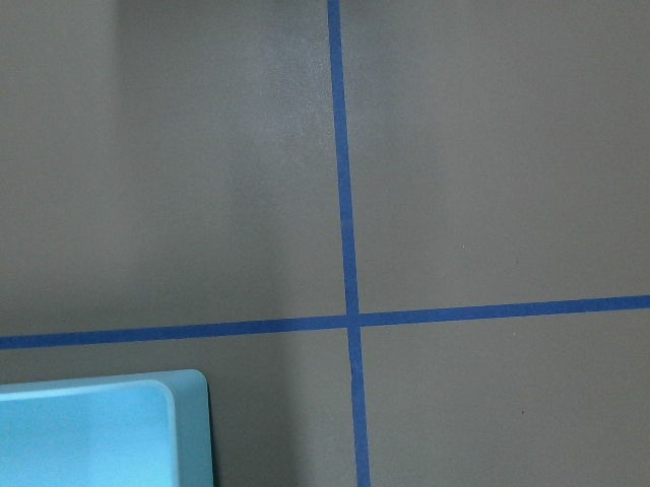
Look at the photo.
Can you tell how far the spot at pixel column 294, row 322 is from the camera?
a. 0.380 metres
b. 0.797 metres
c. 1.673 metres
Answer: a.
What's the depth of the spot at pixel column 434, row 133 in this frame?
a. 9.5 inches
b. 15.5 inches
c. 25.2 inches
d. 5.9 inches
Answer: b.
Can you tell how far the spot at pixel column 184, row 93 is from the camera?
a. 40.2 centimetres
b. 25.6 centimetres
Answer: a.
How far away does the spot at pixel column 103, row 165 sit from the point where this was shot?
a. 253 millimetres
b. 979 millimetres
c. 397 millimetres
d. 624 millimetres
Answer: c.
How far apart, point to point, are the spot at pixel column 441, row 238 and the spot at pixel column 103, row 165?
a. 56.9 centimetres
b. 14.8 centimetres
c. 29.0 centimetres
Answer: c.
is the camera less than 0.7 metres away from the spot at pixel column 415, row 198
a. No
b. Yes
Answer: b.
